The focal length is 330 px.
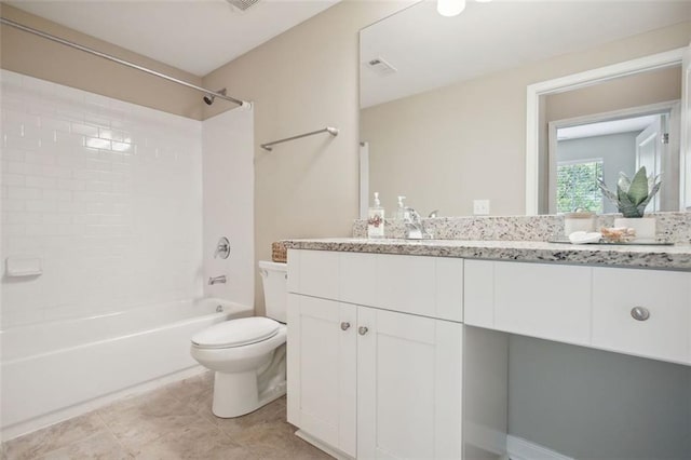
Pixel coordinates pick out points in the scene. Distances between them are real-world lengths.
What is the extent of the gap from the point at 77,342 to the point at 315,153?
6.55 ft

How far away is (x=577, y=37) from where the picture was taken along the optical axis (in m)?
1.25

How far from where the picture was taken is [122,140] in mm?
2486

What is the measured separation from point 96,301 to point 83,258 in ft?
1.03

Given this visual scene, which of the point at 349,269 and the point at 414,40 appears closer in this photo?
the point at 349,269

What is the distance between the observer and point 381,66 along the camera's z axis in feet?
5.88

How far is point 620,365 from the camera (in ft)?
3.89

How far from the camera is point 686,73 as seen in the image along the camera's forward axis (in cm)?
108

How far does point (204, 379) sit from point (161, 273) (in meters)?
1.00

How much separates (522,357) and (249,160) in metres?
2.12

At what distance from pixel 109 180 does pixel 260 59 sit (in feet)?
4.61

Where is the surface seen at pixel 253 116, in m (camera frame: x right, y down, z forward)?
(-0.69, -0.85, 2.47)

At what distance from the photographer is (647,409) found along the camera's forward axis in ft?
3.75

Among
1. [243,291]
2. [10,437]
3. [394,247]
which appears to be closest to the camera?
[394,247]

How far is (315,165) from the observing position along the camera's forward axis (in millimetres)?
2074

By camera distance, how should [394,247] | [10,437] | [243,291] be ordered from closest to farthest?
[394,247], [10,437], [243,291]

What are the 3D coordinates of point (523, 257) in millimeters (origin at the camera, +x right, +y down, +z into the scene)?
(470, 73, 880)

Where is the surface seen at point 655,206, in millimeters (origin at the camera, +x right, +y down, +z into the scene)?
(1047, -78, 1122)

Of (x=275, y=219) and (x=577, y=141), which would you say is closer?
(x=577, y=141)

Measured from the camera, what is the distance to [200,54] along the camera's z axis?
255 centimetres

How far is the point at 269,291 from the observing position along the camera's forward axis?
2.06 metres

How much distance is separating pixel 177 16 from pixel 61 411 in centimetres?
232

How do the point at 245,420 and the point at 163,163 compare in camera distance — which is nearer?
the point at 245,420
